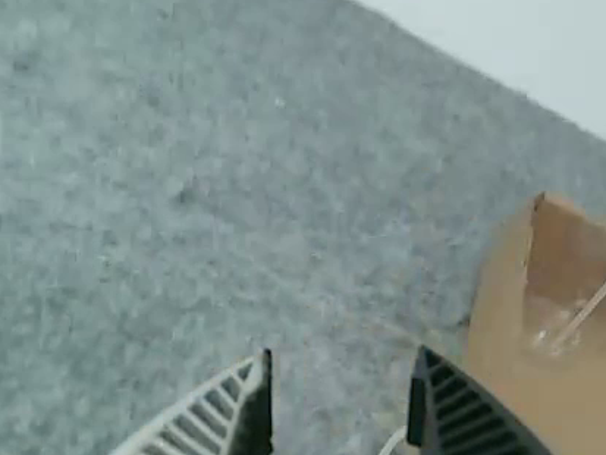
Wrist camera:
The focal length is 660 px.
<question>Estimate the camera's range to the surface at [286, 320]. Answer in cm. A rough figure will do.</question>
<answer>27</answer>
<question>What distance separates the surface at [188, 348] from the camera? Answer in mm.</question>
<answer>246</answer>
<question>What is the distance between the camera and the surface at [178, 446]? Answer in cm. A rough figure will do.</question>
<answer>10</answer>
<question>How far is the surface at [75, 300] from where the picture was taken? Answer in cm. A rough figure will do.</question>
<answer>25</answer>
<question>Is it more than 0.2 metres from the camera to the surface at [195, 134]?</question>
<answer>yes</answer>
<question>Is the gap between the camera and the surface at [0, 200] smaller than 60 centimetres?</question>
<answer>yes</answer>
